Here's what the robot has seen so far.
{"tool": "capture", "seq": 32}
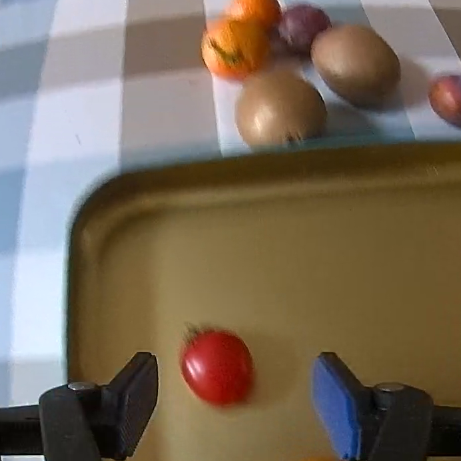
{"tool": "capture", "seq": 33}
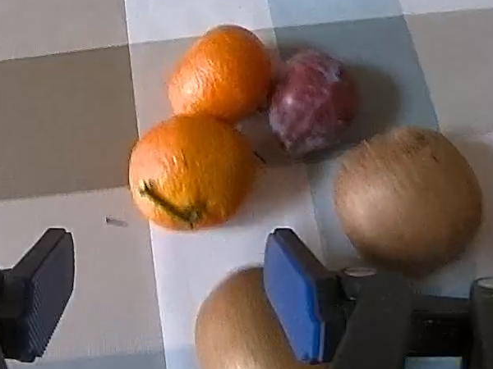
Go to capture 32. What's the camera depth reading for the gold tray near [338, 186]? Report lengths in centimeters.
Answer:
28.6 centimeters
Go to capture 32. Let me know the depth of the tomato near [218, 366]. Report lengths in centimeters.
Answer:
22.0 centimeters
